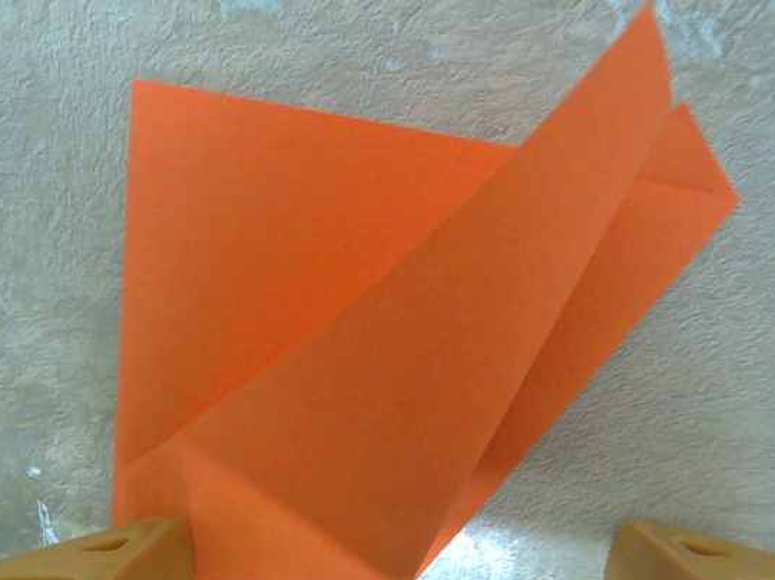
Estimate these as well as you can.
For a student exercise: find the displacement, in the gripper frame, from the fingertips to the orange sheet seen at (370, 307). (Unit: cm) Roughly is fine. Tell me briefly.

Travel 0cm left, 4cm up and 0cm forward.

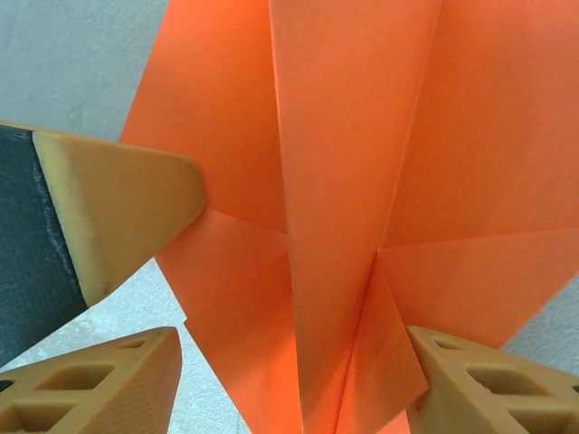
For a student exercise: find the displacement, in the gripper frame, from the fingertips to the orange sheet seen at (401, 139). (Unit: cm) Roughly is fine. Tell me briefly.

Travel 3cm right, 5cm up and 2cm forward.

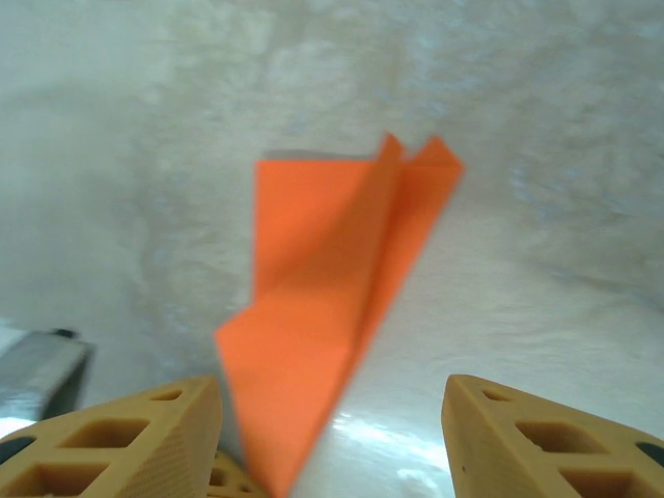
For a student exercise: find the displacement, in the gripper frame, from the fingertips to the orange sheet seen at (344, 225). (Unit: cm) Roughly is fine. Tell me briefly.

Travel 0cm right, 1cm up and 7cm forward.

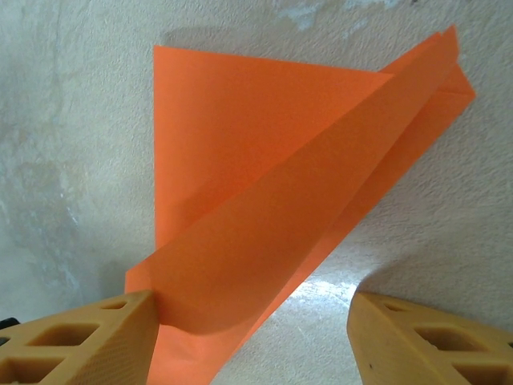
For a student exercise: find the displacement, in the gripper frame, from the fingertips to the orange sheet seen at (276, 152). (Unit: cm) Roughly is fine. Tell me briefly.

Travel 1cm right, 4cm up and 1cm forward.

